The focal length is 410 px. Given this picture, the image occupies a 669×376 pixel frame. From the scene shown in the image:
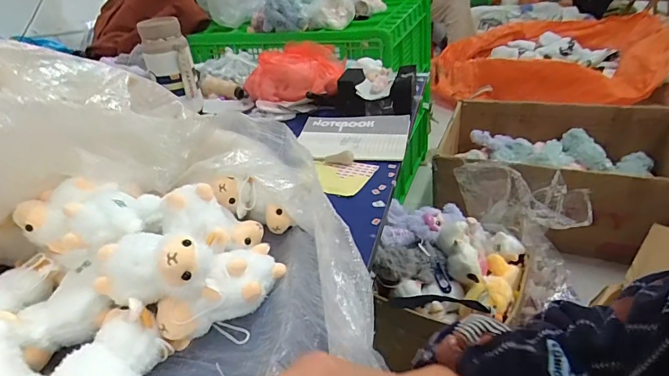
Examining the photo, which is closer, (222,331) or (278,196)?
(222,331)

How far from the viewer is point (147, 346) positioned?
1.151ft

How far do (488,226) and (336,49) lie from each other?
578 mm

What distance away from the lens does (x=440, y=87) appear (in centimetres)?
230.9

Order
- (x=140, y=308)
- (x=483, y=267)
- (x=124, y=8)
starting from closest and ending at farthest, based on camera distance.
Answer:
(x=140, y=308), (x=483, y=267), (x=124, y=8)

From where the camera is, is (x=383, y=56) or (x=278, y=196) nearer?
(x=278, y=196)

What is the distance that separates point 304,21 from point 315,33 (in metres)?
0.043

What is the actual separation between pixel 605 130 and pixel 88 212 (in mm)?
1516

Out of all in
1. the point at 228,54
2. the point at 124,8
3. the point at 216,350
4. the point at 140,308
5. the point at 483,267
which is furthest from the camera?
the point at 124,8

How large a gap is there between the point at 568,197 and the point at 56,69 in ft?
3.043

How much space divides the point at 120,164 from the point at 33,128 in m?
0.104

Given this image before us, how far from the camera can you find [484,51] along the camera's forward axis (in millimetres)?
2501

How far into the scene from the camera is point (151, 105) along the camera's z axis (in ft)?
1.871

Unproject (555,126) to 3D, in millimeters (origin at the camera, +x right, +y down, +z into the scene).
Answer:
(776, -216, 1449)

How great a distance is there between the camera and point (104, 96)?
54.6 cm

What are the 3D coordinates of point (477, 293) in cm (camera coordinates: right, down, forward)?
(27.4, 20.2, 79.2)

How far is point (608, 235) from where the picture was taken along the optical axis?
1074 millimetres

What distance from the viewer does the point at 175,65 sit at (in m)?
0.839

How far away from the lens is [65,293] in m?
0.392

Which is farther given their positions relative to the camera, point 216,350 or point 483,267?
point 483,267

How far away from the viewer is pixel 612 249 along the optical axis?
3.609 ft

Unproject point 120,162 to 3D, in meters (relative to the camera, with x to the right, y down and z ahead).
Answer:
(-0.247, -0.030, 0.476)

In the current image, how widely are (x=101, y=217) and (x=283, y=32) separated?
85.1 cm
